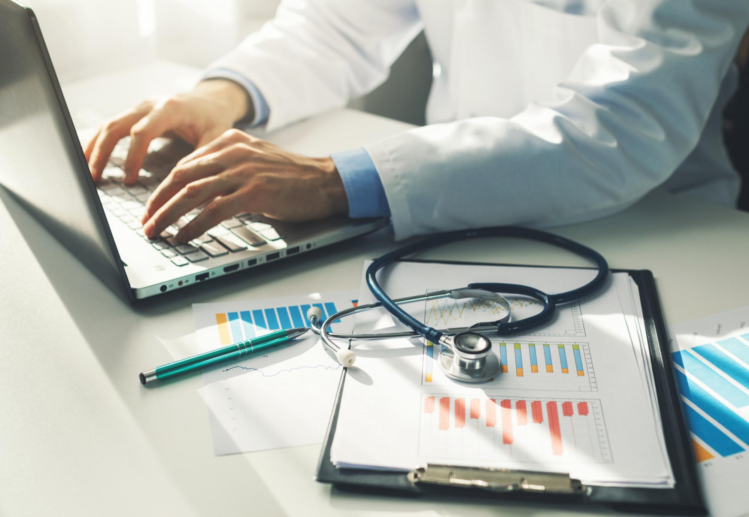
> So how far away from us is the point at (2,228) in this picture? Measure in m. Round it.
0.89
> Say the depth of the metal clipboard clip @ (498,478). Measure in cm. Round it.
56
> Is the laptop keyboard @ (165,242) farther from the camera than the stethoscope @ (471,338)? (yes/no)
yes
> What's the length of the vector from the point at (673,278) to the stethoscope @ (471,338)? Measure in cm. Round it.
23
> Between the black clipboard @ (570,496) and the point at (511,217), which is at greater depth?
point at (511,217)
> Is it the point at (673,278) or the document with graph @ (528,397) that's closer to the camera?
document with graph @ (528,397)
